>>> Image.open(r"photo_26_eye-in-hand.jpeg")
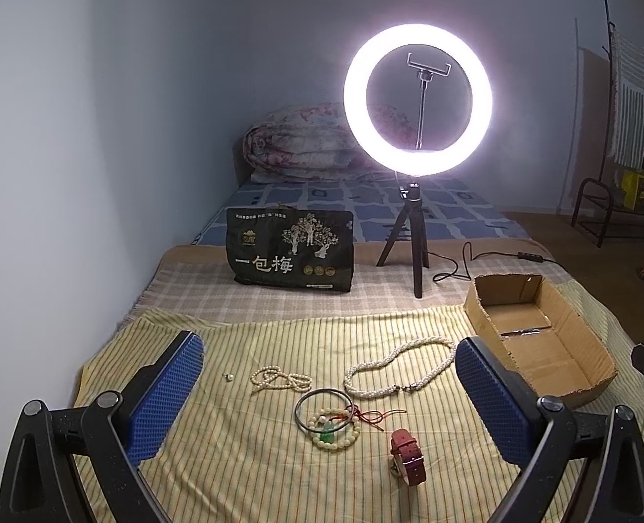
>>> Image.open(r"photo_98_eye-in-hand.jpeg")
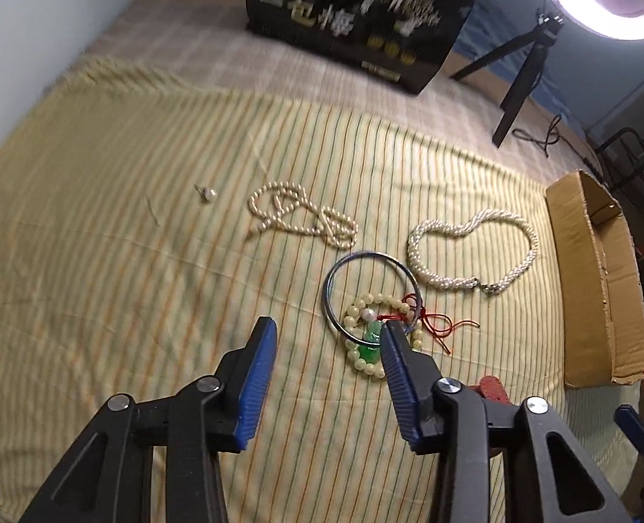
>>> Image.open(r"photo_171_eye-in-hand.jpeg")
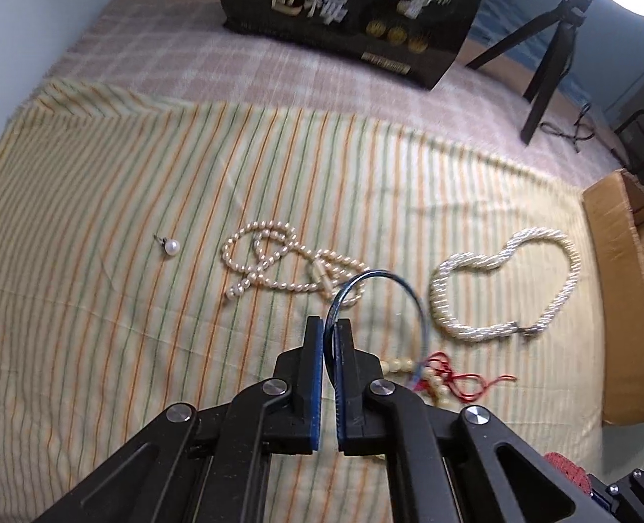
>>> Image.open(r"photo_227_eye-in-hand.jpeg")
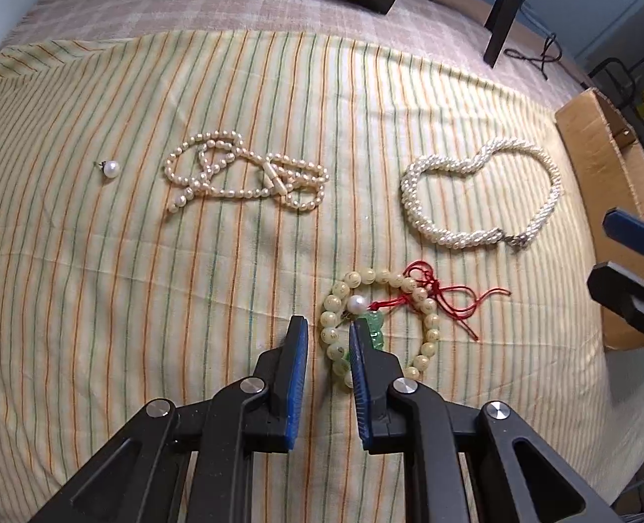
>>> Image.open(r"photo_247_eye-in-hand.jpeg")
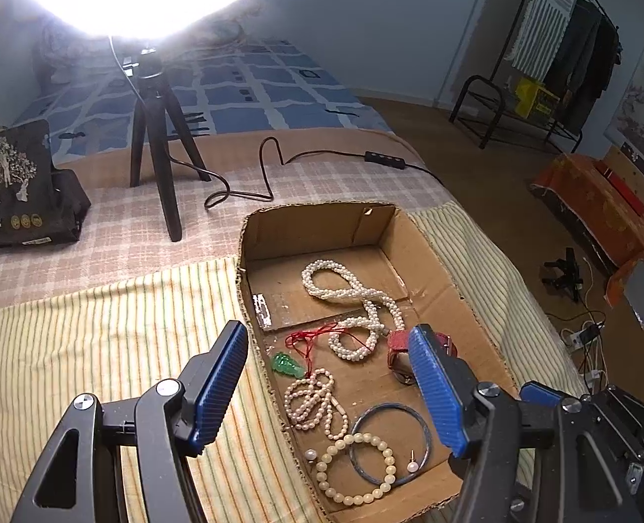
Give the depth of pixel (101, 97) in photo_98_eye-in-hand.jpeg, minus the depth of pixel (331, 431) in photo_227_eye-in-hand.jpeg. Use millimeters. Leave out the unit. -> 75
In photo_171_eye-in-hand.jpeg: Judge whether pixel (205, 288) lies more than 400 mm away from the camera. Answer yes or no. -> no
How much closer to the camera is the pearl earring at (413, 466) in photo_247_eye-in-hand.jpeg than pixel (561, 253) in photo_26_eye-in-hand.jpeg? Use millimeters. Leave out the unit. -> 1120
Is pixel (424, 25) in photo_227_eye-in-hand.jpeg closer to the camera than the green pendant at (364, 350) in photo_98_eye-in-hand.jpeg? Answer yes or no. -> no
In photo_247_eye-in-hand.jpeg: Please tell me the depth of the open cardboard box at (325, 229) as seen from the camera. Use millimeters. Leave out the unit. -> 302
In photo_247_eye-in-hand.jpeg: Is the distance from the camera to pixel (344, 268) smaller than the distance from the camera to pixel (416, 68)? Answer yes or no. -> yes
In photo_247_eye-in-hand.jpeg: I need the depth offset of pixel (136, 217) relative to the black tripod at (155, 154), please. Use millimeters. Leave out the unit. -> 50
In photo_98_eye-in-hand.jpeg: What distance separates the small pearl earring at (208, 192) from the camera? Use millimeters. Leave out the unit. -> 197
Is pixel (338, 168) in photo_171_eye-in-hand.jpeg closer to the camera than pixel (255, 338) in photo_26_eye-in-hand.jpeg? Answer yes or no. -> yes
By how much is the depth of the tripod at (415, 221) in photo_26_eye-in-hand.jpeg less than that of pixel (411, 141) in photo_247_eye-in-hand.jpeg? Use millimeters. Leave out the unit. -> 827
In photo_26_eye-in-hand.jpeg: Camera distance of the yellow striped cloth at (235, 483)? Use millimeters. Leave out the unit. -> 250
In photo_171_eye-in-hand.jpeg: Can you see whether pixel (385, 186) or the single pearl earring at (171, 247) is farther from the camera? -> pixel (385, 186)
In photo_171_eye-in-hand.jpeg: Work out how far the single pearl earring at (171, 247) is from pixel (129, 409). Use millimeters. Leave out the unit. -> 90
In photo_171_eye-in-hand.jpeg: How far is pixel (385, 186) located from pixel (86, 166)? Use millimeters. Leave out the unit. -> 205
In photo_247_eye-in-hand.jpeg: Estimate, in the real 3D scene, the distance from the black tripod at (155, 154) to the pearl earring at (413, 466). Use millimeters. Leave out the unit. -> 362
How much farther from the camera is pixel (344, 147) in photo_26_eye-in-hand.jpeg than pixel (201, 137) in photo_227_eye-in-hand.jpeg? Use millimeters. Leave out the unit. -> 1042
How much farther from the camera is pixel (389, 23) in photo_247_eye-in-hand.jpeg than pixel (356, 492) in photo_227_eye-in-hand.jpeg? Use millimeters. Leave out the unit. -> 1166
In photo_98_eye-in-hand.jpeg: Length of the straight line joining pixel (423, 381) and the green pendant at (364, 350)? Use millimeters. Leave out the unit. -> 118
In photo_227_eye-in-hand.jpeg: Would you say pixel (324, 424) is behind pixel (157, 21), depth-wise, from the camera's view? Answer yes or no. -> no
